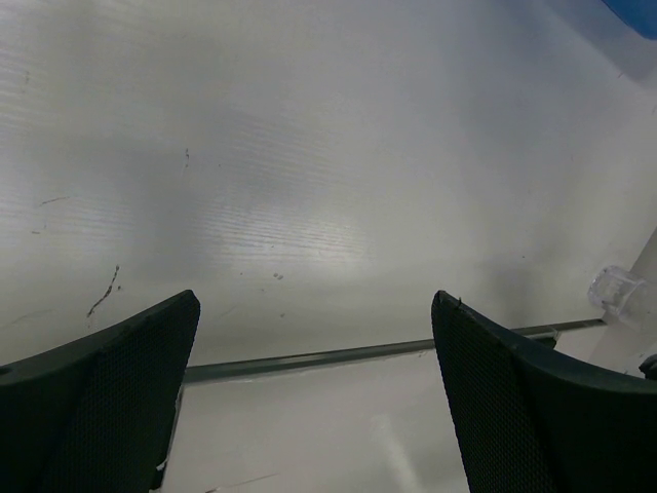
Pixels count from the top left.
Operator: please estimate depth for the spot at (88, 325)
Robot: About 26.5 centimetres.
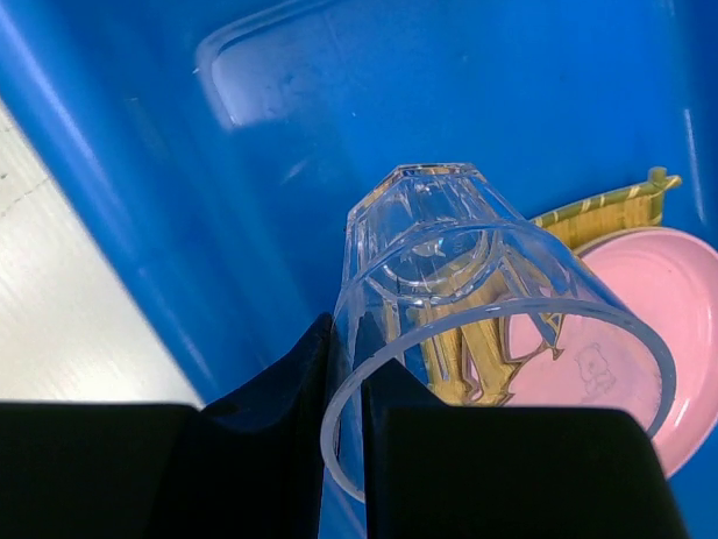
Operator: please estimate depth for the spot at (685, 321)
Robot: About 33.1 centimetres.
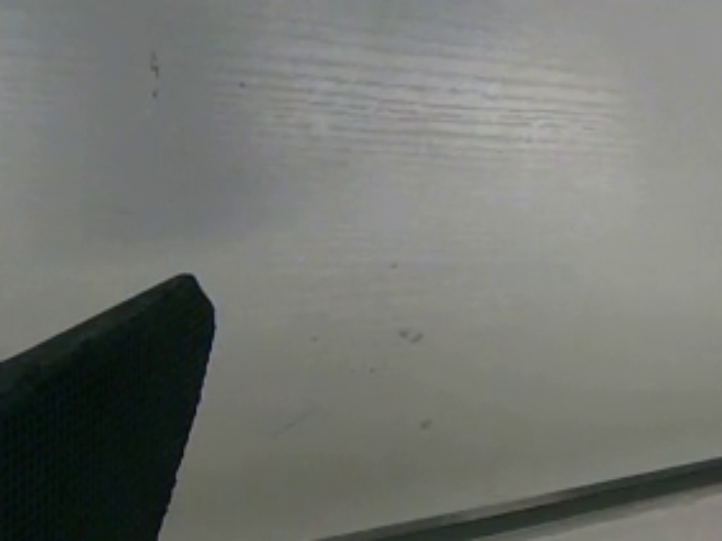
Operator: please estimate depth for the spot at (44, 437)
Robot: About 10.7 centimetres.
